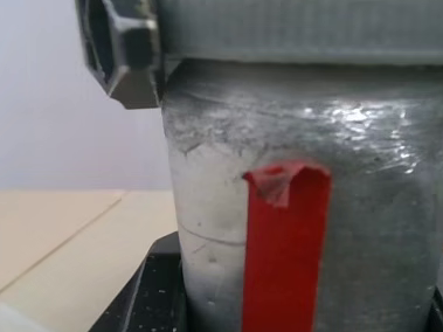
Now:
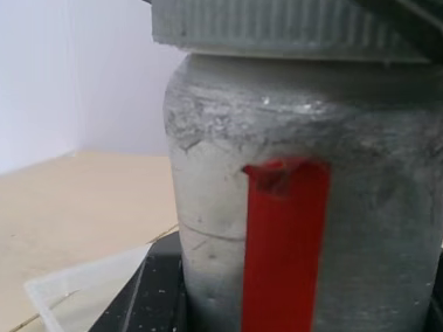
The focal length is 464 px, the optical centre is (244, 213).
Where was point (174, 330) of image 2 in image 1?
on the gripper
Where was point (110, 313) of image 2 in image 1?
on the gripper
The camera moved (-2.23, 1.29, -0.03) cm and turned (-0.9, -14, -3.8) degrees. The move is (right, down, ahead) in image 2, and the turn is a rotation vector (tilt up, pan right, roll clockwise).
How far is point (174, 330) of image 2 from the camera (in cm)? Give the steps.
In image 1: it moves with the camera, so can't triangulate
Depth by eye ~ 6.4 cm
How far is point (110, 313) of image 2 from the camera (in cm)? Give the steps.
In image 1: it moves with the camera, so can't triangulate
Depth by eye ~ 6.8 cm
